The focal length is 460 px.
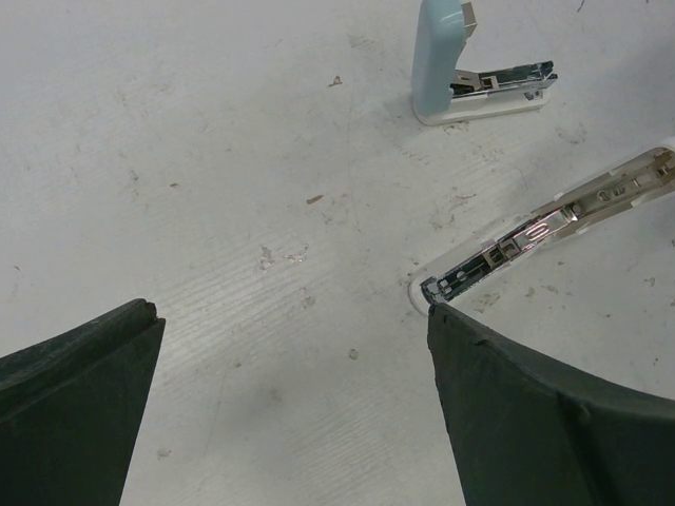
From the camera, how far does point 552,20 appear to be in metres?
0.380

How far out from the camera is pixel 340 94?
341 mm

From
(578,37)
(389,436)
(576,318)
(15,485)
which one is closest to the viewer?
(15,485)

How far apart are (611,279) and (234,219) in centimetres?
27.7

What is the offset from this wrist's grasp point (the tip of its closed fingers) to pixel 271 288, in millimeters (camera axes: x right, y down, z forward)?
(-30, 5, 159)

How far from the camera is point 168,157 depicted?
313 mm

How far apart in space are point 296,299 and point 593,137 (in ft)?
0.861

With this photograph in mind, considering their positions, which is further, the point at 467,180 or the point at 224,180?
the point at 467,180

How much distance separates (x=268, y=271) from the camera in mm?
310

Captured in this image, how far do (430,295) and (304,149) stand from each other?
136mm

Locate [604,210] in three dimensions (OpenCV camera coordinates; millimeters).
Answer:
(155, -25, 275)

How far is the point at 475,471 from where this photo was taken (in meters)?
0.109

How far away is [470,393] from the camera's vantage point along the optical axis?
0.366ft

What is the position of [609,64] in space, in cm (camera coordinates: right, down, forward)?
(21.7, -15.1, 38.0)

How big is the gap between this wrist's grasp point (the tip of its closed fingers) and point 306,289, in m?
0.163

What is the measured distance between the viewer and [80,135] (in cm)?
30.6

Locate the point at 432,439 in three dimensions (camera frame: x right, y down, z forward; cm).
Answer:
(6.3, 12.4, 30.7)

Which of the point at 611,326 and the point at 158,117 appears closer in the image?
the point at 158,117

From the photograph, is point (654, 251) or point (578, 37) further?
point (578, 37)

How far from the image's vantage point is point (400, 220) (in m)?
0.330

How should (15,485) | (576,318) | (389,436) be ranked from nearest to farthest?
(15,485), (389,436), (576,318)

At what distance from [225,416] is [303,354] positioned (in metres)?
0.064

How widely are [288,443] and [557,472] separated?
24.5cm

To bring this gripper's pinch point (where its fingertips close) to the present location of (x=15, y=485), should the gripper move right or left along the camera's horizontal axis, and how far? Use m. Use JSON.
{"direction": "left", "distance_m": 0.039}

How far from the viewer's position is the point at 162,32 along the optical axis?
32.8cm

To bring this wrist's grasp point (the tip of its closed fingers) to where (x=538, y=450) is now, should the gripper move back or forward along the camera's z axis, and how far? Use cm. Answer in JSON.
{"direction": "back", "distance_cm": 6.9}

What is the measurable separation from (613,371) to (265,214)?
271mm
